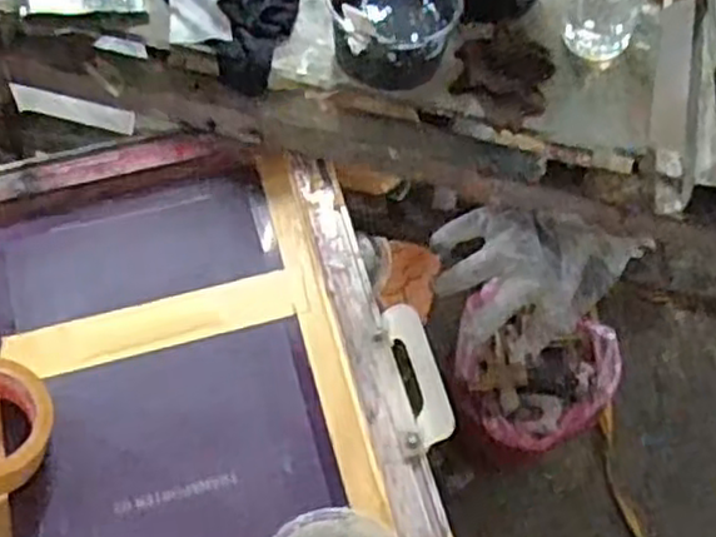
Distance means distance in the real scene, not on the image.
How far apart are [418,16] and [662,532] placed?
1000 mm

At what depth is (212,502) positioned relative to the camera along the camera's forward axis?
27.75 inches

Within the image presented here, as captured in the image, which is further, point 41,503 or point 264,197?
point 264,197

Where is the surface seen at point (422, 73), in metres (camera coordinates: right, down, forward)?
(0.055, -0.167, 0.750)

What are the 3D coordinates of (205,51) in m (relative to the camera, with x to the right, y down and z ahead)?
(-0.132, -0.189, 0.766)

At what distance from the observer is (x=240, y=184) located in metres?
0.82

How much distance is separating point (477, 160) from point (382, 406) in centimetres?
22.9

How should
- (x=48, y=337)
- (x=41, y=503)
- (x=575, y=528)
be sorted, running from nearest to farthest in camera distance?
(x=41, y=503) < (x=48, y=337) < (x=575, y=528)

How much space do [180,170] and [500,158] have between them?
295 millimetres

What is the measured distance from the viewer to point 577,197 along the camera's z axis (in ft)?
2.51

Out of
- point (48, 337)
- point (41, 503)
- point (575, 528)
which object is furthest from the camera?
point (575, 528)

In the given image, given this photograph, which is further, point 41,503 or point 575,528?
point 575,528

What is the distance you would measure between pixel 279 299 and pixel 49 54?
0.30m

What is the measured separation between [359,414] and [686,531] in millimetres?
901

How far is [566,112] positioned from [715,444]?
93.0 centimetres

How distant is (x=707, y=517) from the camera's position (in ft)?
4.63

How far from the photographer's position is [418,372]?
0.70m

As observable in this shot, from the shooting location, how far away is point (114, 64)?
775mm

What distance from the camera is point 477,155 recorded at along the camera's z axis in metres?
0.76

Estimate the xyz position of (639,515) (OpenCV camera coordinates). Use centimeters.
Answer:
(44.7, 39.2, 139.6)

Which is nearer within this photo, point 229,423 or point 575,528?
point 229,423

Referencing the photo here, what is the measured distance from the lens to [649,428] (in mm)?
1455

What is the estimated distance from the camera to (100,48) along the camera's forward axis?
76.6 cm
